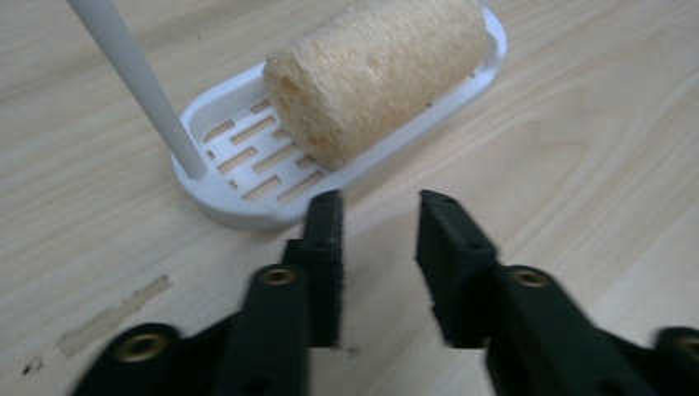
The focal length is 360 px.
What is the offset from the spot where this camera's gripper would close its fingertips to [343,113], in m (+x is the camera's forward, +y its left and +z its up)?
(0.007, 0.012, 0.036)

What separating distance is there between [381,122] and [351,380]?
0.294 ft

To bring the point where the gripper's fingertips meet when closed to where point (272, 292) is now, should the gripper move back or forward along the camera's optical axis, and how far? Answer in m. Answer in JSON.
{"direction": "back", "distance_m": 0.049}

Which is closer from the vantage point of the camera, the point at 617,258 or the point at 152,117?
the point at 152,117

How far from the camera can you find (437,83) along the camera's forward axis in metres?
0.138

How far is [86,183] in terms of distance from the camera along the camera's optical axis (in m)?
0.145

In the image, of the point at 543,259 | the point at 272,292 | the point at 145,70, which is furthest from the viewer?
the point at 543,259

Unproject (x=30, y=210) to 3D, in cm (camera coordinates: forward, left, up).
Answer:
(13.9, 12.5, -0.5)

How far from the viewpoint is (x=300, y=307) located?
0.061 meters

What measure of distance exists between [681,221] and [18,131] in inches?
11.41

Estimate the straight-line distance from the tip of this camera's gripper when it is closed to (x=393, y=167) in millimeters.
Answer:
49

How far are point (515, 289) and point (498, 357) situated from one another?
1.5cm

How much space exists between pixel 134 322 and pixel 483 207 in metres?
0.140

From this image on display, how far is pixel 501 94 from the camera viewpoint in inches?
7.03

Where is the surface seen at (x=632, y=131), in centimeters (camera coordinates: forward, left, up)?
(17.4, -13.8, 3.3)

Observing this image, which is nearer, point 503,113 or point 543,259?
point 543,259

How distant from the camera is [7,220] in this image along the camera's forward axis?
0.137 metres

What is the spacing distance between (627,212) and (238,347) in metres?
0.171

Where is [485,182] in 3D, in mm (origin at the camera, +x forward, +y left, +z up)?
(156, -59, 7)

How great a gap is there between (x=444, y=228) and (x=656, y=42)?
0.716 ft

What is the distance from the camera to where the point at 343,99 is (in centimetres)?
12.0

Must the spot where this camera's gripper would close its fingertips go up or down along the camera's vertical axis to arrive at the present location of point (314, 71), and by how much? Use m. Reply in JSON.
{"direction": "up", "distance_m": 0.049}

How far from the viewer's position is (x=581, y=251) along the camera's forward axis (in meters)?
0.145

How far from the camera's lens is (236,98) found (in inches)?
6.15

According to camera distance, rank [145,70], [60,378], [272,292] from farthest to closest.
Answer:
[60,378] > [145,70] > [272,292]

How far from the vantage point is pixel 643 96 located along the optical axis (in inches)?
7.23

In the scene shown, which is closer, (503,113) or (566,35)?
(503,113)
